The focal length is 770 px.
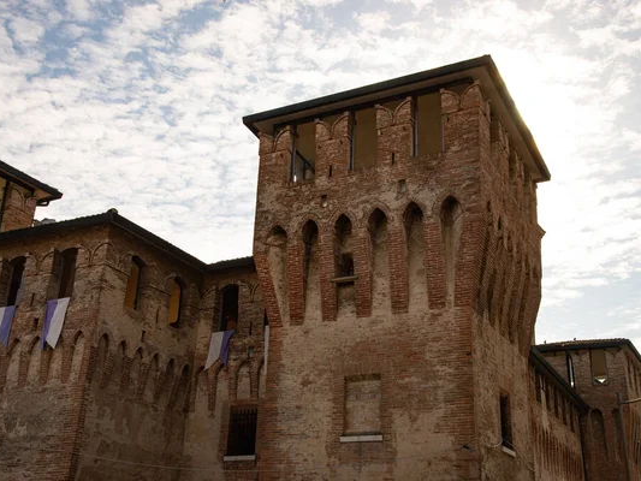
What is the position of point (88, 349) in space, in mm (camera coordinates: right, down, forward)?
(-5479, 2570, 18253)

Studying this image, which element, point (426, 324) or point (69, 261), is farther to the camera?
point (69, 261)

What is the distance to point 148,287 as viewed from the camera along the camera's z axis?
20.5 m

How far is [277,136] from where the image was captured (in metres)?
19.7

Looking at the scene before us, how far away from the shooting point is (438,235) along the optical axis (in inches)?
654

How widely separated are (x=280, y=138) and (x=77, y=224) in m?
5.63

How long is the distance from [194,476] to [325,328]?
19.8ft

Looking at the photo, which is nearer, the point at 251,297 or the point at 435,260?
the point at 435,260

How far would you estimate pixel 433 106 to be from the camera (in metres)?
18.6

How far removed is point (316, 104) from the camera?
1921 centimetres

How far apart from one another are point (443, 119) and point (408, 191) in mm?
1927

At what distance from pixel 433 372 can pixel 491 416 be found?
1667mm

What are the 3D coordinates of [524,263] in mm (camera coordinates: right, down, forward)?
(5192, 595, 19503)

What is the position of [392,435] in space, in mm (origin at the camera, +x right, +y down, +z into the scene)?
(1469, 3978, 15664)

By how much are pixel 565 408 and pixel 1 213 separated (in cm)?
2205

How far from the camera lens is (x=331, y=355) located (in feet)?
56.0

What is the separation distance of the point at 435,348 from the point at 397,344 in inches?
34.8

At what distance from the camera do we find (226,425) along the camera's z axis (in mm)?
20187

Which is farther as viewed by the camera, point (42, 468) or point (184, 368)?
point (184, 368)

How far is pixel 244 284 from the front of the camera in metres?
21.9

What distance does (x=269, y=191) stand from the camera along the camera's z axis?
62.8 ft
